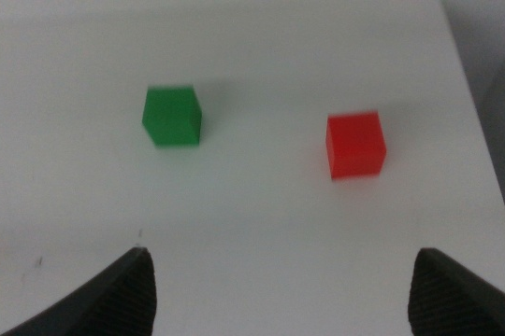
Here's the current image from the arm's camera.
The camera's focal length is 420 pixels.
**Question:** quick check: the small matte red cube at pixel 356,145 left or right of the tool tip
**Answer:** right

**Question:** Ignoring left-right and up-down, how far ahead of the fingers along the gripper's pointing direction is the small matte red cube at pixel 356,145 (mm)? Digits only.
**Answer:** 289

